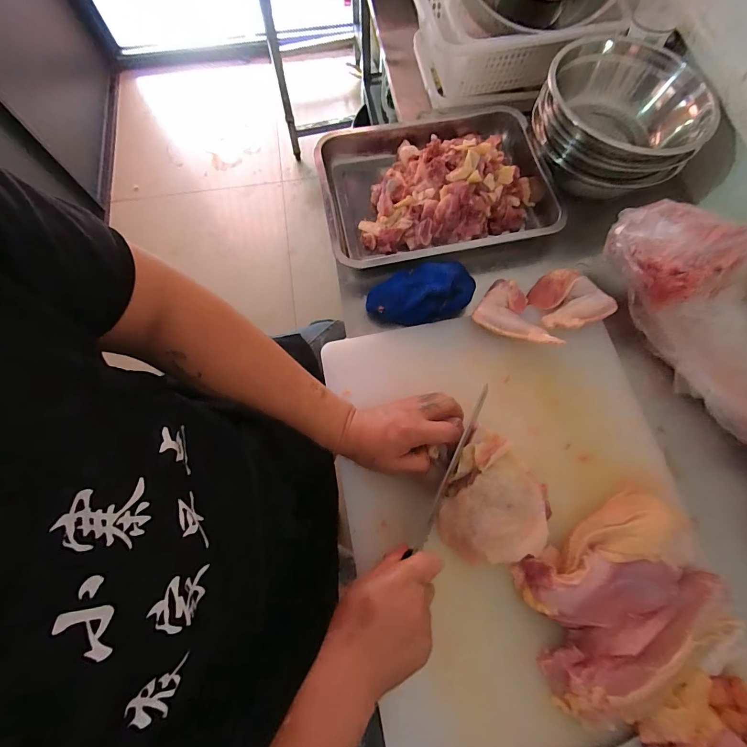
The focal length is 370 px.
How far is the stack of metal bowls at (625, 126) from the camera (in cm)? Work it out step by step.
Endpoints: (530, 117), (720, 117)
True size ≈ 28.2 cm
Size in the image = 720 - 530 = 190 px
Distance from the camera = focal length * true size / size in the image = 370 * 28.2 / 190 = 54.9 cm
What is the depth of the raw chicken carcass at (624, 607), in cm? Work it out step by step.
Endpoints: (553, 697), (720, 580)
True size ≈ 21.8 cm
Size in the image = sqrt((720 - 553)^2 + (697 - 580)^2) = 204 px
Distance from the camera = focal length * true size / size in the image = 370 * 21.8 / 204 = 39.5 cm
